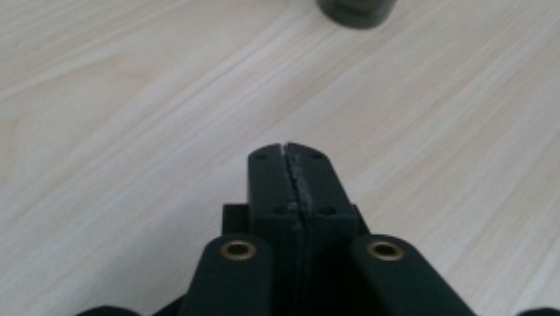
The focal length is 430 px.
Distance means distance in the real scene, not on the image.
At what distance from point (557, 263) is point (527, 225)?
1.6 centimetres

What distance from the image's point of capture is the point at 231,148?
0.166 meters

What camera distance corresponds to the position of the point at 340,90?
18.9 centimetres

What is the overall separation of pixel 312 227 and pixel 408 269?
0.059 feet

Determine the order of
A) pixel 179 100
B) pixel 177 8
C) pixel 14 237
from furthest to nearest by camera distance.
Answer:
pixel 177 8 → pixel 179 100 → pixel 14 237

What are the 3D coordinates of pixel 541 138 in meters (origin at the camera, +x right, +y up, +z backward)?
(0.112, 0.009, -0.193)

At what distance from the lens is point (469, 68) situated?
0.208 metres

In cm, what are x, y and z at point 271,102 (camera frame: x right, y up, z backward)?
(-0.4, 2.3, -18.0)

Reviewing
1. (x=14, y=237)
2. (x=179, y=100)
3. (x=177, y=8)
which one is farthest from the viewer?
(x=177, y=8)

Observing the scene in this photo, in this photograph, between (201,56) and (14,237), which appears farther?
(201,56)

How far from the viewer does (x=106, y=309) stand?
0.198ft

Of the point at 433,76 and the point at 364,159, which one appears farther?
the point at 433,76

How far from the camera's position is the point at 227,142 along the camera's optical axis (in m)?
0.167

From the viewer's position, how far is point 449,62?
0.207 metres

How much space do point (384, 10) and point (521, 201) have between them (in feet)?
0.328

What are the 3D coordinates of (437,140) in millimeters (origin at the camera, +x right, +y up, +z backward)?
(65, 7, -184)

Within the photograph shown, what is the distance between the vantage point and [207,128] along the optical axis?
16.9 cm

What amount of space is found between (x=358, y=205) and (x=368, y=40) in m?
0.086

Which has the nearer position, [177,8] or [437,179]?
[437,179]

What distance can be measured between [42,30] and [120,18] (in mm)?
34

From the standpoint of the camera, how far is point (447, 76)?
203mm

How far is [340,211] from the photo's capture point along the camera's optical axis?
8.2 cm
